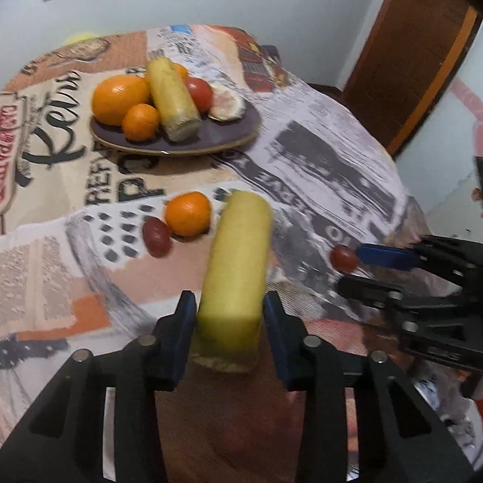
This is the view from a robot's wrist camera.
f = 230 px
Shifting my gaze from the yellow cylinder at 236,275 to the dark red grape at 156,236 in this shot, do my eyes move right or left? left
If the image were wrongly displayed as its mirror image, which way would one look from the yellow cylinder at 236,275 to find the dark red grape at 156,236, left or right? right
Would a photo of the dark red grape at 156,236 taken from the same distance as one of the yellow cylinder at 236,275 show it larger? no
